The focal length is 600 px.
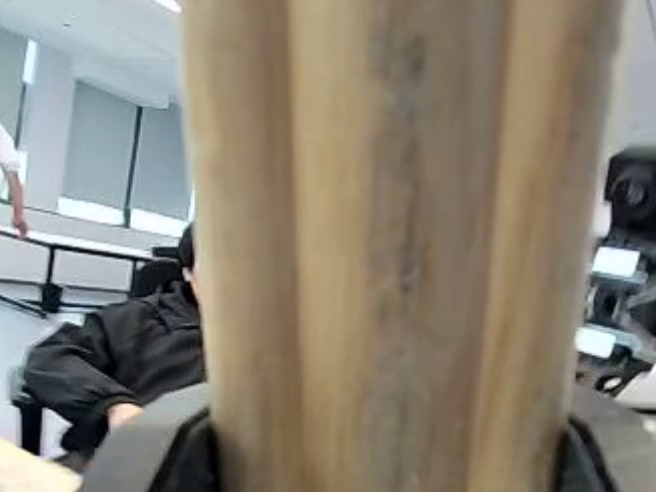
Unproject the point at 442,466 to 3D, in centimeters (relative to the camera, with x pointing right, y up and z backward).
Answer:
(1.4, -2.6, -6.9)

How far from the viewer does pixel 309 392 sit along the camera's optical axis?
7.1cm

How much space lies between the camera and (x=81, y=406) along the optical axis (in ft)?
3.626

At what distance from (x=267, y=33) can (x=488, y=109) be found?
24 millimetres

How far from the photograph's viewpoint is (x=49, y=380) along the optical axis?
113.6 centimetres

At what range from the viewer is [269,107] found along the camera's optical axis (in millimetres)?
67

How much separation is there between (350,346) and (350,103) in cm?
2.6

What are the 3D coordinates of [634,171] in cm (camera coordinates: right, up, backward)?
(14.1, 3.4, -27.8)

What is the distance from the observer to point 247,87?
67 mm

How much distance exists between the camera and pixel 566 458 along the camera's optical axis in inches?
2.71

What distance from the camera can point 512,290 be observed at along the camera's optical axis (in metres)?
0.065

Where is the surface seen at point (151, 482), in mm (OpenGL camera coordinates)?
(-19, -26, -65)

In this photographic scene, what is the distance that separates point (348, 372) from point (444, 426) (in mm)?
13

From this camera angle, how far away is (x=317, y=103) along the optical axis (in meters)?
0.065

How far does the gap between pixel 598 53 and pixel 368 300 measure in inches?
1.33

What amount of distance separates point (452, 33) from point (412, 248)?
0.021m

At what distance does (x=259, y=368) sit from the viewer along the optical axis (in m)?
0.071
